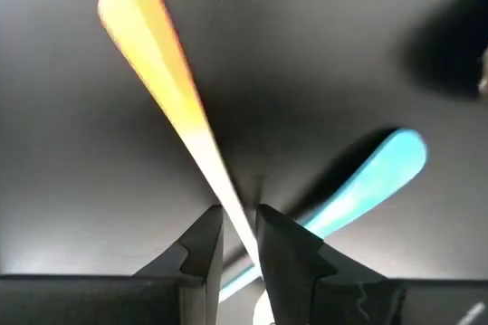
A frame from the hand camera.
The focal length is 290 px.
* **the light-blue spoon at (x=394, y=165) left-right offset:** Right: 5 cm
